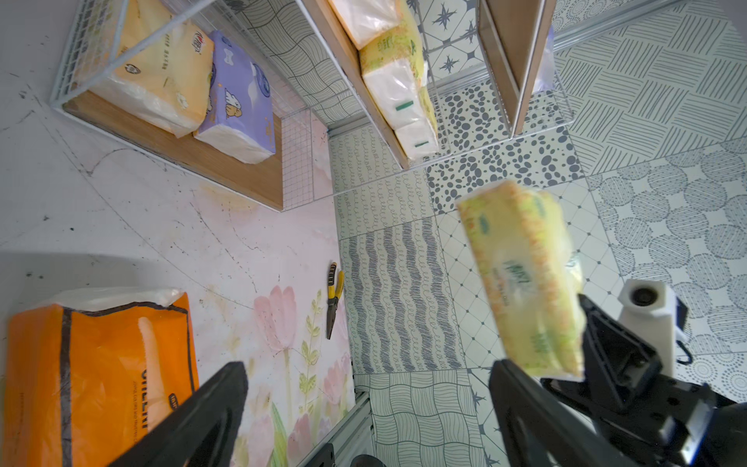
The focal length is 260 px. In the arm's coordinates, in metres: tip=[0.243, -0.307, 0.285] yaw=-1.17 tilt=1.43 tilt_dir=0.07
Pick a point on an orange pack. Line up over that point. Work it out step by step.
Orange pack: at (102, 370)
Where the gripper would land: (59, 417)
Offset right in the image ≈ 0.003 m
Offset up in the image ≈ 0.024 m
Image right, in the arm's axes = (cos(yaw), sin(yaw)) = (cos(-1.17), sin(-1.17)) = (0.390, -0.921)
Image up, in the arm's axes = (-sin(yaw), cos(yaw)) = (0.921, 0.390)
Move = offset right * image right + offset up * image up = 0.003 * (0.390, -0.921) + 0.024 * (0.921, 0.390) = (0.023, 0.007) m
New position = tip + move = (0.243, -0.307) + (0.023, 0.007) = (0.266, -0.300) m
Length of the move = sqrt(0.023^2 + 0.007^2) = 0.024 m
Lined up before moving (within 0.02 m)? 0.024 >= 0.02, so no
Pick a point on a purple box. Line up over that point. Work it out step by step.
Purple box: at (237, 129)
Where the gripper would land: (59, 417)
Offset right in the image ≈ -0.009 m, ignoring height (the point only appears right of the landing spot because of the viewpoint)
Offset up in the image ≈ 0.291 m
Image right, in the arm's axes = (cos(yaw), sin(yaw)) = (cos(-1.17), sin(-1.17)) = (0.390, -0.921)
Image up, in the arm's axes = (-sin(yaw), cos(yaw)) = (0.921, 0.390)
Move = offset right * image right + offset up * image up = -0.009 * (0.390, -0.921) + 0.291 * (0.921, 0.390) = (0.265, 0.122) m
New position = tip + move = (0.243, -0.307) + (0.265, 0.122) = (0.508, -0.185) m
Length of the move = sqrt(0.265^2 + 0.122^2) = 0.292 m
Lined up before moving (within 0.02 m)? 0.292 >= 0.02, so no
